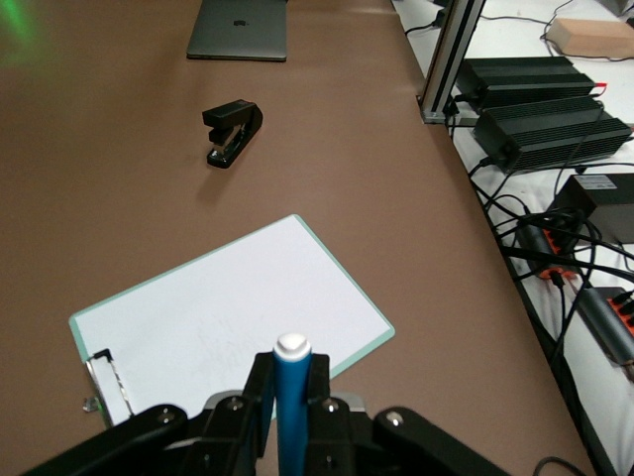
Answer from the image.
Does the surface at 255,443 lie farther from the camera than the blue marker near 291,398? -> no
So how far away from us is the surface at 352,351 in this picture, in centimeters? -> ~43.3 centimeters
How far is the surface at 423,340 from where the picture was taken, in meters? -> ~0.451 meters
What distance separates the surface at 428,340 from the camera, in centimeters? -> ~45.1 centimeters
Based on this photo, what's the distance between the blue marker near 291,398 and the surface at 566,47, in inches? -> ~46.4 inches
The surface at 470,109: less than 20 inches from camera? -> no
